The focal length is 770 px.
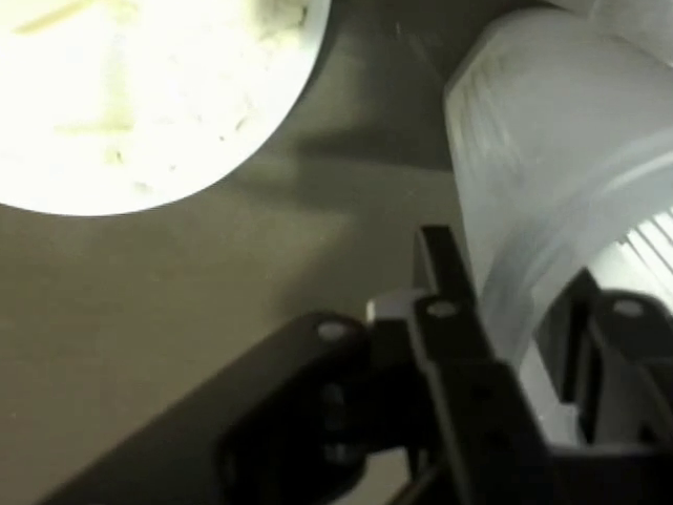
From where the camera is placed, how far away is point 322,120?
306mm

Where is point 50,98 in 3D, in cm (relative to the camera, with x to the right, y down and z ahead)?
(-9.1, -5.0, 24.7)

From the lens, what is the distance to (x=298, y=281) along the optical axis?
340 millimetres

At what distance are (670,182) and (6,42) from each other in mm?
203

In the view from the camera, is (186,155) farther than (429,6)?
No

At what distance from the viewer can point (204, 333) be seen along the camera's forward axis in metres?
0.35

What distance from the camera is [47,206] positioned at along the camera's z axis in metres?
0.25

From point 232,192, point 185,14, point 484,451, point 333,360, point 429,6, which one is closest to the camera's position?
point 484,451

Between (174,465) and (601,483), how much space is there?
5.1 centimetres

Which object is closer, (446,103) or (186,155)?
(186,155)

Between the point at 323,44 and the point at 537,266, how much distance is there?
7.07 inches

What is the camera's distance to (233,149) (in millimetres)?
240

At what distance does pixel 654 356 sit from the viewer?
11.5cm

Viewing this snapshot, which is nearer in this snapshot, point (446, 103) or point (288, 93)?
point (288, 93)

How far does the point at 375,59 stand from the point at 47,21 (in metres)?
0.12

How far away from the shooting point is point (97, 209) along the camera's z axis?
248 mm

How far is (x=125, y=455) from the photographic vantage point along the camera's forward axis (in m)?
0.10

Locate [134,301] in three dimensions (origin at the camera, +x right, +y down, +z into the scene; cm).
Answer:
(-8.9, 2.2, 34.7)

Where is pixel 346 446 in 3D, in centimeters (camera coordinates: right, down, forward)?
(0.2, 3.0, 12.3)

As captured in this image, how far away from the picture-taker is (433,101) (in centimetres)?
30.1

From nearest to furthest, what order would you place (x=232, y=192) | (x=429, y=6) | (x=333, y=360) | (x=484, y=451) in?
(x=484, y=451) < (x=333, y=360) < (x=429, y=6) < (x=232, y=192)

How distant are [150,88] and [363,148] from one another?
0.326 ft

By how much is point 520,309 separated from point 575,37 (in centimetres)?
14.2
